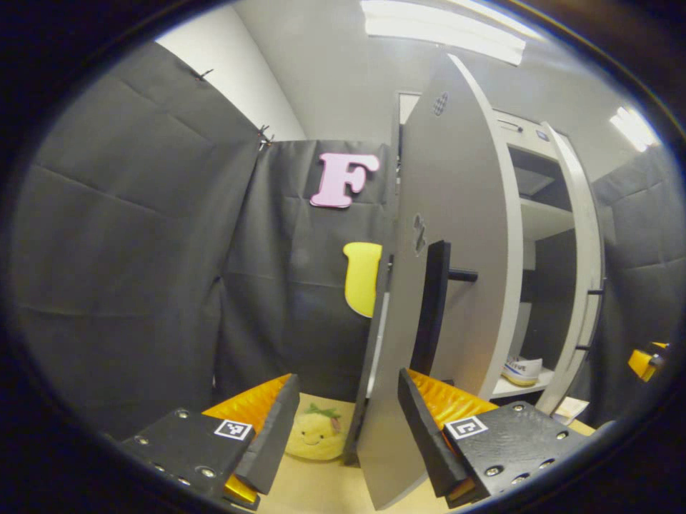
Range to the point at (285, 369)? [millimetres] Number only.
971
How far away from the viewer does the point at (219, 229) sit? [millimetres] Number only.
960
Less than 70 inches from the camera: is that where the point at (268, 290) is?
yes
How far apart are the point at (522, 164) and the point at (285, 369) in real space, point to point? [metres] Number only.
1.347
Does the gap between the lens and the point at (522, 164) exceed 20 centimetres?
yes
